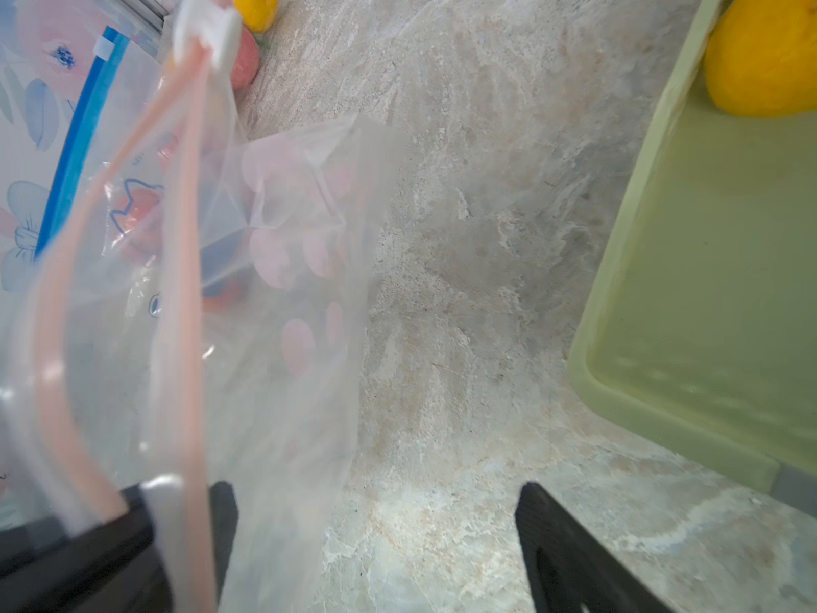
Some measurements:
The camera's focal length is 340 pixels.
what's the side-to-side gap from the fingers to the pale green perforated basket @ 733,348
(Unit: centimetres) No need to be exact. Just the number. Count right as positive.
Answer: 19
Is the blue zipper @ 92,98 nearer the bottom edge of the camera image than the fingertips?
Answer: Nope
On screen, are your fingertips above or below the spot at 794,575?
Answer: Above
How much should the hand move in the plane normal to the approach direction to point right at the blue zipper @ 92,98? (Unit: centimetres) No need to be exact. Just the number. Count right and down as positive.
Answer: [-22, -10]
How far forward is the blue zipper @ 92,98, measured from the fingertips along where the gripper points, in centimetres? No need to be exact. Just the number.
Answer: 23
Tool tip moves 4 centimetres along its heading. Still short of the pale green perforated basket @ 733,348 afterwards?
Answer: Yep
